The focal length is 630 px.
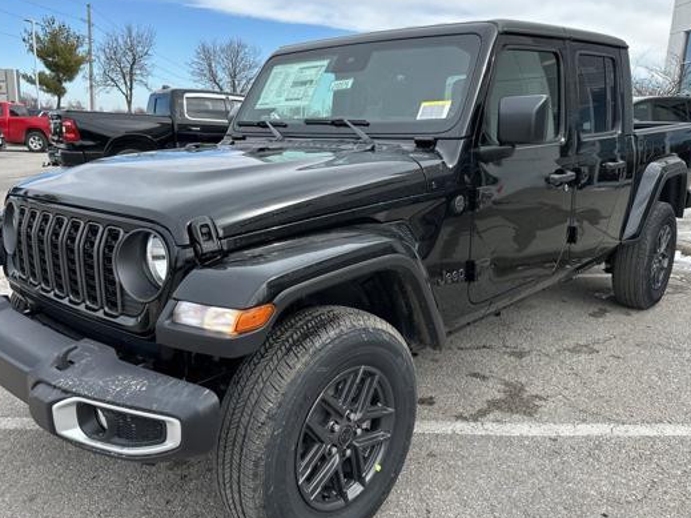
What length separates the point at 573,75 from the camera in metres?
3.59

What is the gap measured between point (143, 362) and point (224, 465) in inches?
18.9

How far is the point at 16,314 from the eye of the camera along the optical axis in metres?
2.34

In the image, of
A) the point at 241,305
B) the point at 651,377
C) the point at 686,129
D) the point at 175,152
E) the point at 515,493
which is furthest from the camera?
the point at 686,129

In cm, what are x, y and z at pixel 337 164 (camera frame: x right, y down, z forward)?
(-3, -38, 252)

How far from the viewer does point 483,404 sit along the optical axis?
11.1 feet

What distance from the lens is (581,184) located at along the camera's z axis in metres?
3.64

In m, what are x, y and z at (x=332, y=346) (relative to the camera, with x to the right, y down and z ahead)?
(-0.04, 0.29, 2.03)

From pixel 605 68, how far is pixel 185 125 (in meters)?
7.45

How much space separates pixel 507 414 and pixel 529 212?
3.46 feet

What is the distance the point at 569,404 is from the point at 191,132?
27.0ft

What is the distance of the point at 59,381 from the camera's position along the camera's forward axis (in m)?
1.86

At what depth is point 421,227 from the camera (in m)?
2.65

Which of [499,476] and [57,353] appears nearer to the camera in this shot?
[57,353]

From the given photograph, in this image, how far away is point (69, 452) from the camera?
9.26 feet

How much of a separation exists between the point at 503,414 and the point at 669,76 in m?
23.4

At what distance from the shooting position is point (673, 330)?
4519 millimetres

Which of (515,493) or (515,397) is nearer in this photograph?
(515,493)

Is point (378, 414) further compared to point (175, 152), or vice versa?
point (175, 152)

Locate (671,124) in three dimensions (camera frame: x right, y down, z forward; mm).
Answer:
(2622, -1079, 5163)

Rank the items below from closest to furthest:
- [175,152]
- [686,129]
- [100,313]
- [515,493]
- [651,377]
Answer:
[100,313], [515,493], [175,152], [651,377], [686,129]

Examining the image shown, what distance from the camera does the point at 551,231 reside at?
3.49 meters

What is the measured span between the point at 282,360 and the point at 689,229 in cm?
760
